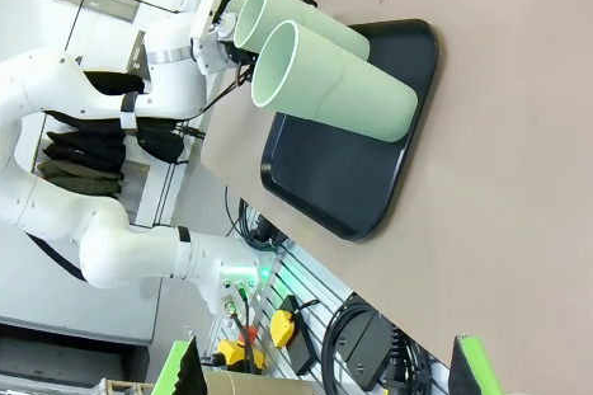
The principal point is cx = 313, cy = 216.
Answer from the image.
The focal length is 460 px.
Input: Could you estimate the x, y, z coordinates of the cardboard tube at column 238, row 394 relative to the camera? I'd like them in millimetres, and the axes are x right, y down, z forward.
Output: (-121, 276, 690)
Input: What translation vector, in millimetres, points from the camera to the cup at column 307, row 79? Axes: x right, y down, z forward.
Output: (-6, -123, 391)
